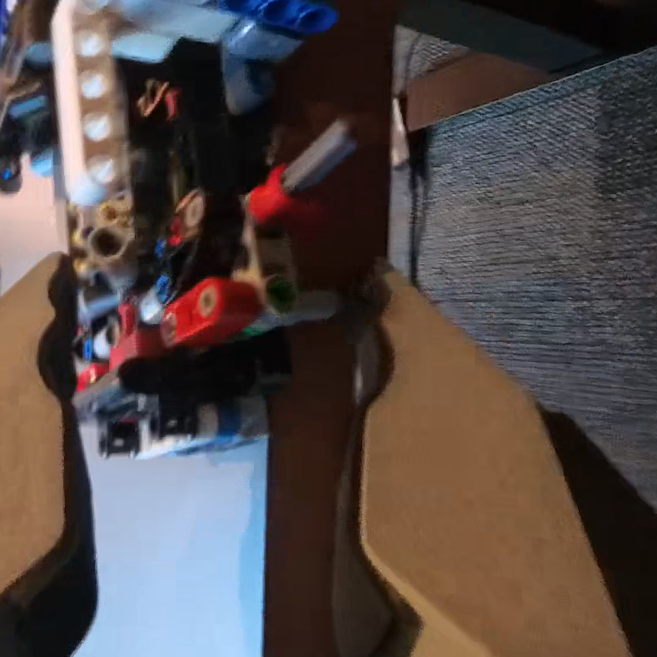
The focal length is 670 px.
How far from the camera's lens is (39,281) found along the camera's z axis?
0.112 metres

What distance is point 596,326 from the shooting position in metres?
0.847

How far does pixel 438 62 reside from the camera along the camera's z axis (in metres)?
1.031

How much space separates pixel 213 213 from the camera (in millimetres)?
114

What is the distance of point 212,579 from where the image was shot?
0.160m

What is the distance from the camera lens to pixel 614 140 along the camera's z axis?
2.740ft

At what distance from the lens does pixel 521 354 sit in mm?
925

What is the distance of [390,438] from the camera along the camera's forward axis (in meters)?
0.089
